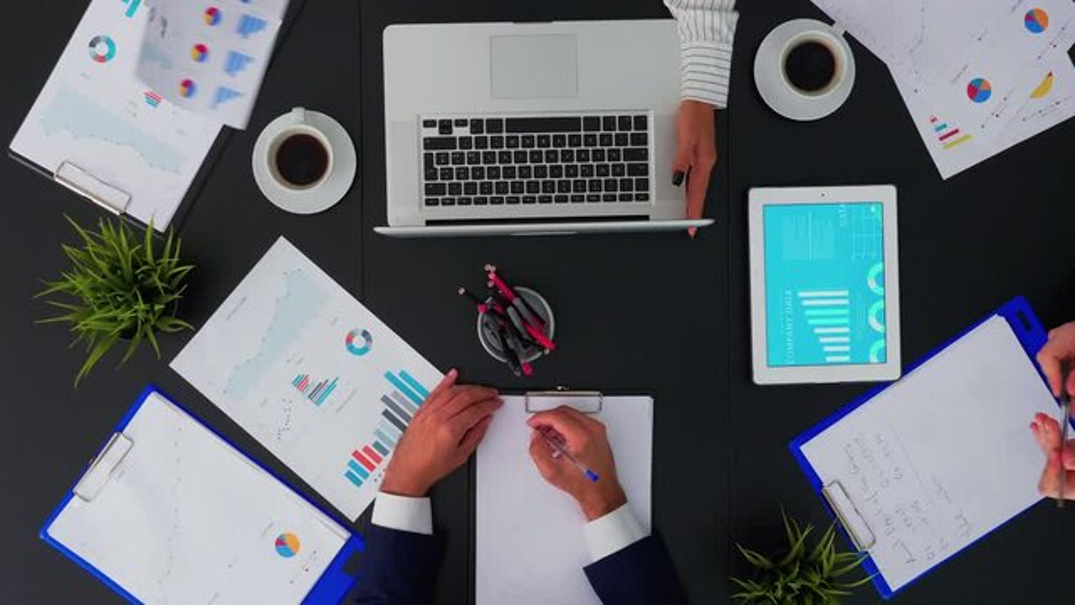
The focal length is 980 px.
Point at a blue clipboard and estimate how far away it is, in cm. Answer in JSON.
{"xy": [1030, 347], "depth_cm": 121.7}
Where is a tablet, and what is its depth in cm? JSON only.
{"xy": [823, 284], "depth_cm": 120.1}
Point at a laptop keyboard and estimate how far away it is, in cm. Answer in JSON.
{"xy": [536, 160], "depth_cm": 117.1}
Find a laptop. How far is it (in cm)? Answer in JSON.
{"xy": [531, 128], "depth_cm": 117.2}
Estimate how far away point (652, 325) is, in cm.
121.7
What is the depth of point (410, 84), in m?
1.179
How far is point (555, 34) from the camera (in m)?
1.179
